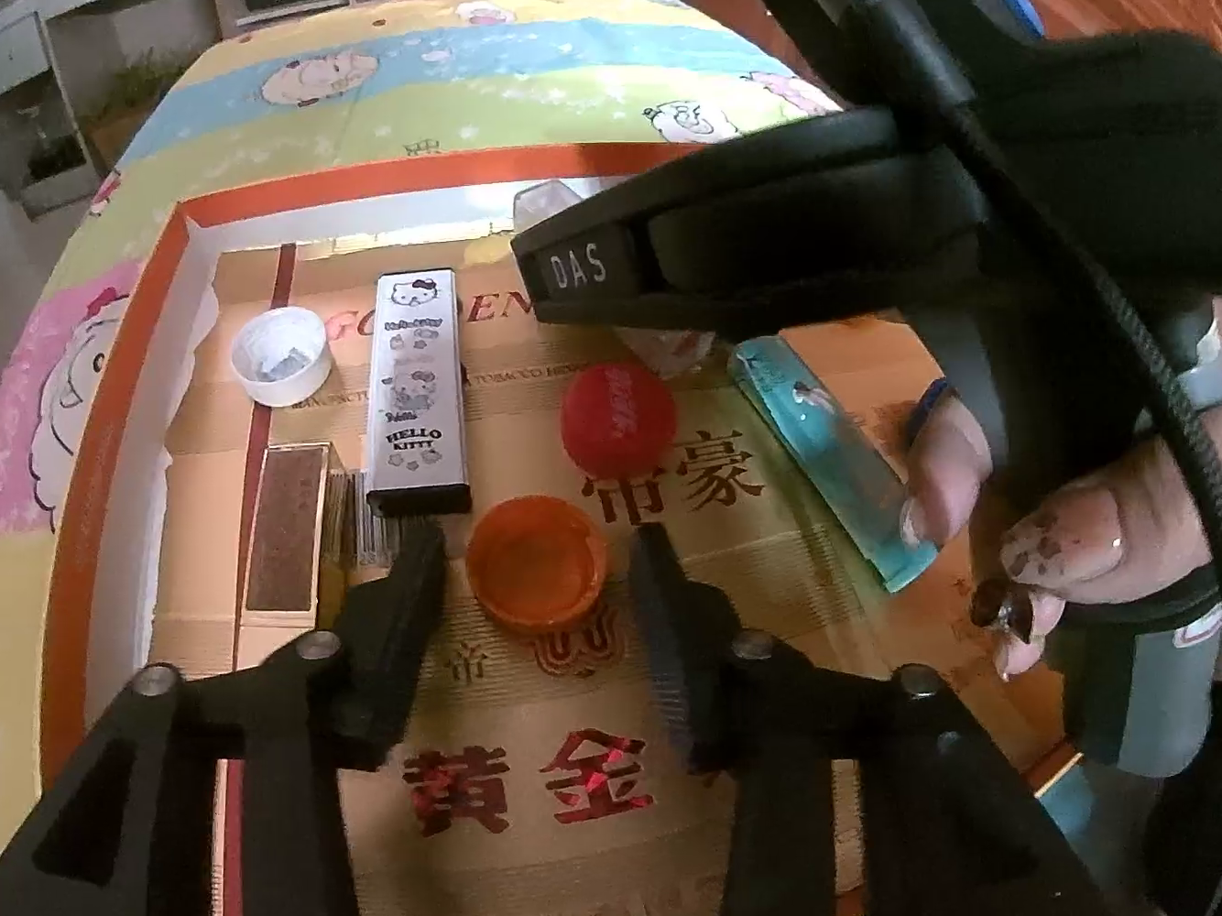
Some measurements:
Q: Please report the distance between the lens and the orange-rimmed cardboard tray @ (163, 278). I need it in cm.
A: ~15.5 centimeters.
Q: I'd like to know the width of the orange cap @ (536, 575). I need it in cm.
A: ~3.1 centimeters.
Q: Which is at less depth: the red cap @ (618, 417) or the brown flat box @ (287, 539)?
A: The brown flat box.
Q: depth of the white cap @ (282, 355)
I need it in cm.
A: ~15.5 centimeters.
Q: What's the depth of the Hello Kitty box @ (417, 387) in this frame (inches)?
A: ~5.7 inches.
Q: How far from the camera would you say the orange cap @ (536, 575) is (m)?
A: ~0.119 meters.
